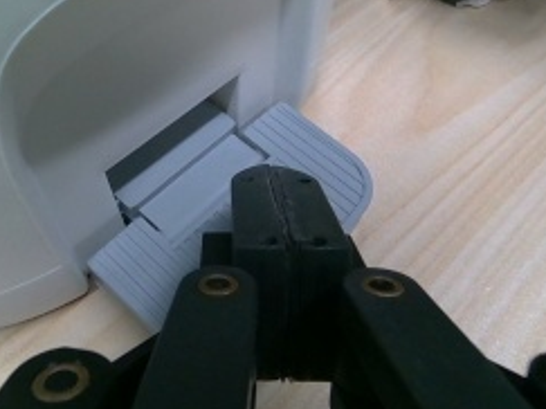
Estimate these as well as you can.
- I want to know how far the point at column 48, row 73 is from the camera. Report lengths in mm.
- 68 millimeters from the camera.
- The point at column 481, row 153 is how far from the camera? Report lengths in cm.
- 14.9 centimeters or so.
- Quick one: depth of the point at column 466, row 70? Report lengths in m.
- Roughly 0.169 meters from the viewpoint.
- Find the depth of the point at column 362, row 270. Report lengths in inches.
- It's roughly 3.0 inches from the lens.
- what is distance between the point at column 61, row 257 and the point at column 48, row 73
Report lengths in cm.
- I get 4.2 centimeters.
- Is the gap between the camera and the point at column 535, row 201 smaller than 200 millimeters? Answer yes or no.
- Yes.
